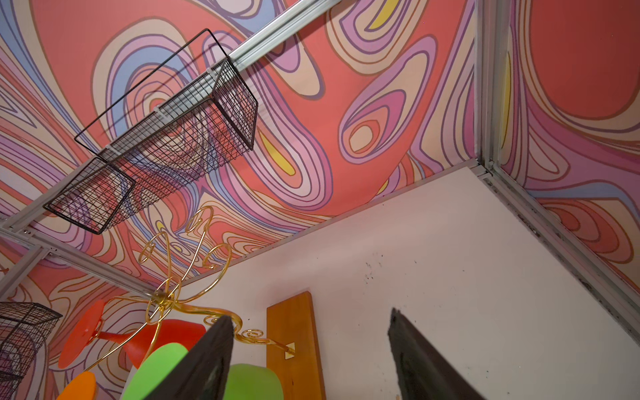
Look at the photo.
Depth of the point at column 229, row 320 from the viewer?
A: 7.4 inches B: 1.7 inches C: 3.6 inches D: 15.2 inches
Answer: C: 3.6 inches
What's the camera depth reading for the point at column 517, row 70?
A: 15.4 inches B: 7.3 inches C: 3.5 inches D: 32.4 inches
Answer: A: 15.4 inches
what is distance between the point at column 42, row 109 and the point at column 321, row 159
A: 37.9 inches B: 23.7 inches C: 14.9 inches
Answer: B: 23.7 inches
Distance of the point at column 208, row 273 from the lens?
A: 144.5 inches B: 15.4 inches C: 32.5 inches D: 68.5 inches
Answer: C: 32.5 inches
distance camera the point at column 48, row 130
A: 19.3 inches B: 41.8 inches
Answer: A: 19.3 inches
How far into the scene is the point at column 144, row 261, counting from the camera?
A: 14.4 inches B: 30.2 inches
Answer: B: 30.2 inches
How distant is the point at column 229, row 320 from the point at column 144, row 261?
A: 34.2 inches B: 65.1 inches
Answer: A: 34.2 inches
